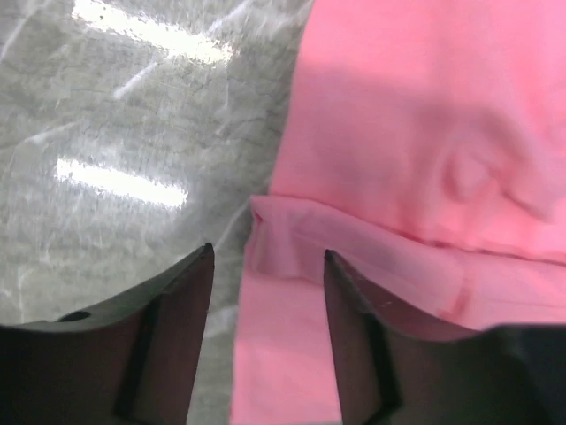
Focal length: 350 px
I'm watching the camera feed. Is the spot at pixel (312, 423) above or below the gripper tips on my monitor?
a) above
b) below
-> b
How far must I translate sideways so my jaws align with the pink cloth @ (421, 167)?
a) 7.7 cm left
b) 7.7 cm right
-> b
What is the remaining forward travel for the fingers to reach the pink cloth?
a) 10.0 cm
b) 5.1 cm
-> b
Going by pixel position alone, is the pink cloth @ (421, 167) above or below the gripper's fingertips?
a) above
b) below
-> a
